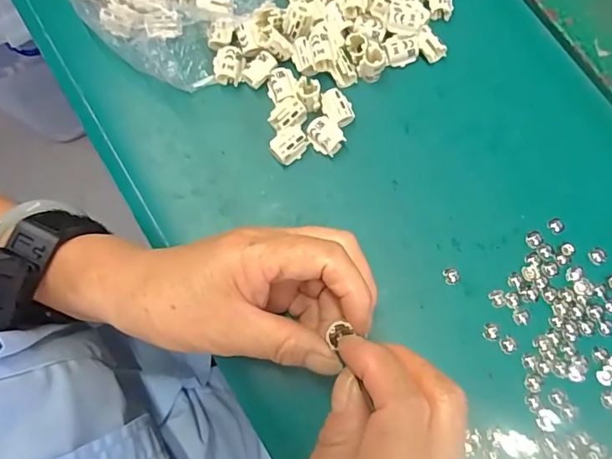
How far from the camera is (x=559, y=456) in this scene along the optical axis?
0.267m

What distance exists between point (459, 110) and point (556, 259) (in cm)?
11.4

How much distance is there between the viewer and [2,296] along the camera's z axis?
23.5 centimetres

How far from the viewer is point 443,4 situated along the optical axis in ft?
1.077

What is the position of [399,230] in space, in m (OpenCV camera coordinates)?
(0.058, 0.001, 0.303)

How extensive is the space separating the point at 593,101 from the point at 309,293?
0.230 metres

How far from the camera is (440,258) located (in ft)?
0.976

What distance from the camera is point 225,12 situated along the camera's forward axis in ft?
1.068

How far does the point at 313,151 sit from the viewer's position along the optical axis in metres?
0.314

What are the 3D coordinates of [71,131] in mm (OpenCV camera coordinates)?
(-509, -213, 1109)

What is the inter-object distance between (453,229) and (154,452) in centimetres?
21.9

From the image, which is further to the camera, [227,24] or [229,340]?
[227,24]

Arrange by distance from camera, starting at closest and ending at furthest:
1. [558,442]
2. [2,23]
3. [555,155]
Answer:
1. [558,442]
2. [555,155]
3. [2,23]

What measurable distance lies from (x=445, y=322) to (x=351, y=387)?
11.4 centimetres

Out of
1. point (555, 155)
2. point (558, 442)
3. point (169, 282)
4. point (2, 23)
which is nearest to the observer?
point (169, 282)

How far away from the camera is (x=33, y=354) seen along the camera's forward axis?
25.6cm

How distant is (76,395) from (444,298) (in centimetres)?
20.7

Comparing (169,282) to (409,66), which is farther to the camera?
(409,66)

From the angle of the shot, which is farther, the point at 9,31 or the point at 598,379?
the point at 9,31

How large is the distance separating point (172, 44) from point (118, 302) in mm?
177

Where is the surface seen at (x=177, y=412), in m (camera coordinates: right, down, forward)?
(-0.094, 0.135, 0.374)

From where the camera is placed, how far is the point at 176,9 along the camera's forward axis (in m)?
0.328

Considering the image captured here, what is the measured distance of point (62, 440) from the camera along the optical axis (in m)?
0.235
